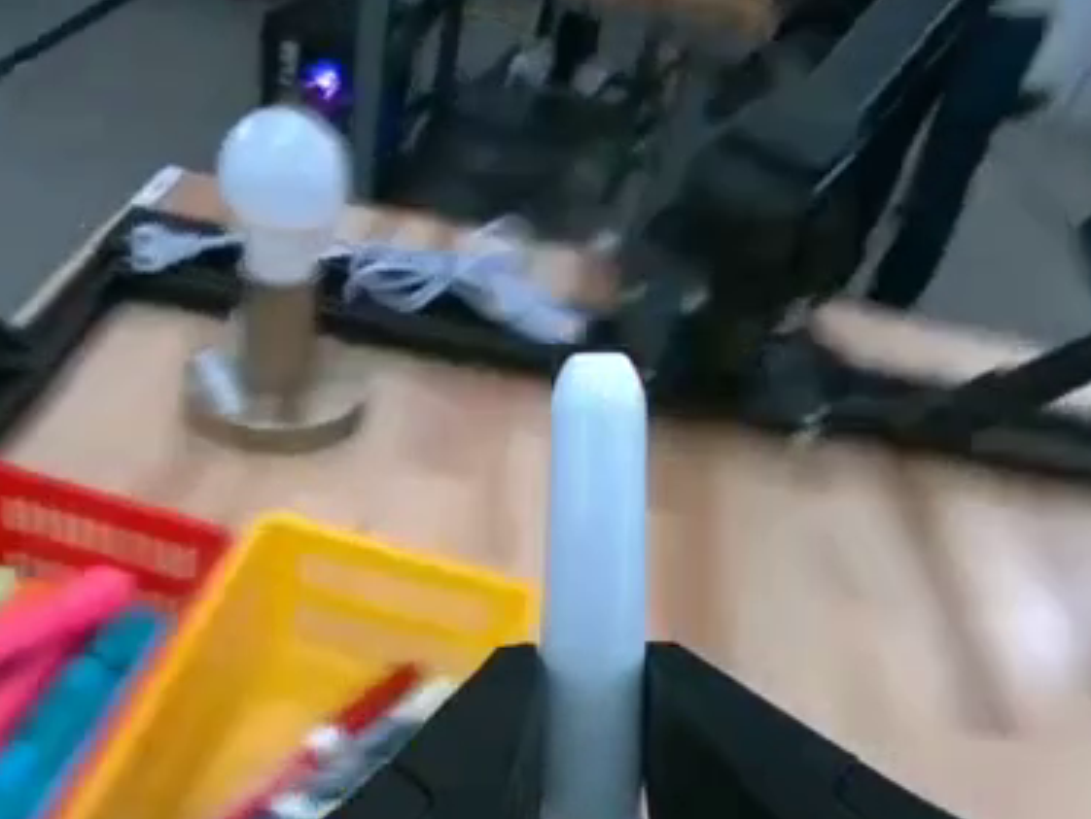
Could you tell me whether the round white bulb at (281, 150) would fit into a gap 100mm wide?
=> Yes
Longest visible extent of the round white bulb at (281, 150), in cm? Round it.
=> I'd put the round white bulb at (281, 150) at 8cm.
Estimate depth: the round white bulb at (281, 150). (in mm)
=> It's about 418mm away.
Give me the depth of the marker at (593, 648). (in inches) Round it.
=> The camera is 4in from the marker at (593, 648).
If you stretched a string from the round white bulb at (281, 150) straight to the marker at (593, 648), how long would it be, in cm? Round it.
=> About 38cm, straight-line.
